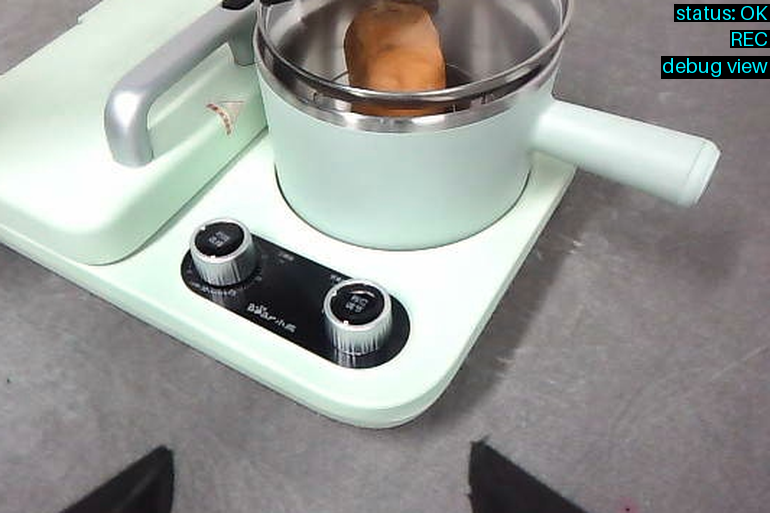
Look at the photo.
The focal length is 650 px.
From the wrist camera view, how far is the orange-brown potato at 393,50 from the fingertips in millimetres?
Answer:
264 mm
